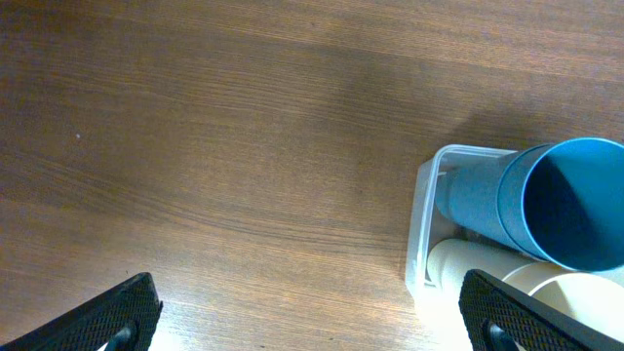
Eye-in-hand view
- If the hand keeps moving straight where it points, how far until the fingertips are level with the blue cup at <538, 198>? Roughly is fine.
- Roughly 7 in.
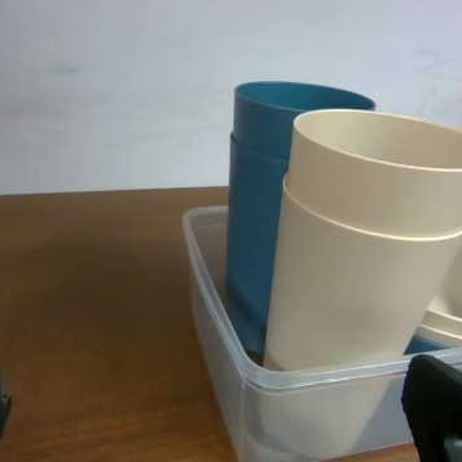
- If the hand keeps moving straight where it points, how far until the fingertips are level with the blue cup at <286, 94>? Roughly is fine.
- Roughly 10 in.
